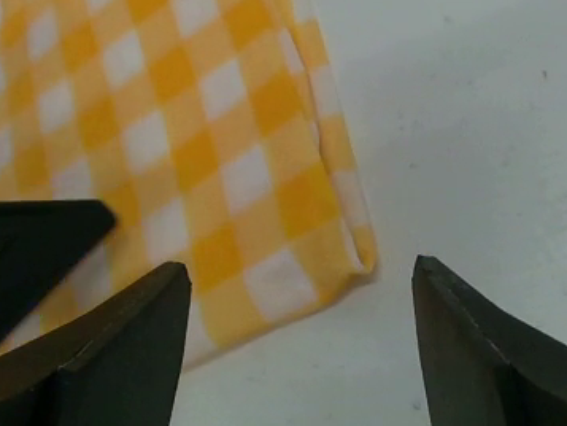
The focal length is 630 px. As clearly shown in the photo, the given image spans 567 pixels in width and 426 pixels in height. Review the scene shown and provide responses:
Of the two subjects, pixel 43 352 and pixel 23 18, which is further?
pixel 23 18

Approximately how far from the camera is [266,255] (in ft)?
0.879

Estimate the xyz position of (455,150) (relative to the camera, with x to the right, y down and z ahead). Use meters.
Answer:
(0.065, -0.024, 0.232)

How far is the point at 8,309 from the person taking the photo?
0.723 feet

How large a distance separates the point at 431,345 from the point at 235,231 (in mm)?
158

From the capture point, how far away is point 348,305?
0.799 ft

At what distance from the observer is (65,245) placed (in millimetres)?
231

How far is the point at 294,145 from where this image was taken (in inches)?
10.61

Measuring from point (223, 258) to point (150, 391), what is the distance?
0.162 m

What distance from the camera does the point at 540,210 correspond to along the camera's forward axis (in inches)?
8.30

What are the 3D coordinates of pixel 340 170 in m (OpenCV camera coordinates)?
(0.024, -0.017, 0.257)

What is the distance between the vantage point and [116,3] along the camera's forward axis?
36.0cm

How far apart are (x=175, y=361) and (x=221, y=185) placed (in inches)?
6.18

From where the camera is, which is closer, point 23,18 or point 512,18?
point 512,18

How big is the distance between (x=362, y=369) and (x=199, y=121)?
0.467 feet

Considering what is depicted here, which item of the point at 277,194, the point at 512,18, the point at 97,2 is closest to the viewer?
the point at 512,18

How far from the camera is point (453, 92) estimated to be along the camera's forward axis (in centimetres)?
23.7

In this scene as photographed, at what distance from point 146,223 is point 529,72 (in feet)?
0.616

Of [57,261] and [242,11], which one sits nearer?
[57,261]

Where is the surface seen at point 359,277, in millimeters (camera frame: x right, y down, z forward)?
(30, 25, 244)

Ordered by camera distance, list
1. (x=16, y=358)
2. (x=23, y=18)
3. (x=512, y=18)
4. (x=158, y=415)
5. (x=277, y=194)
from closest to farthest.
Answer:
(x=16, y=358) < (x=158, y=415) < (x=512, y=18) < (x=277, y=194) < (x=23, y=18)

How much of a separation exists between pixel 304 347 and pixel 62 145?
0.638 ft

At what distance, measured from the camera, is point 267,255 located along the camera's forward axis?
26.7cm
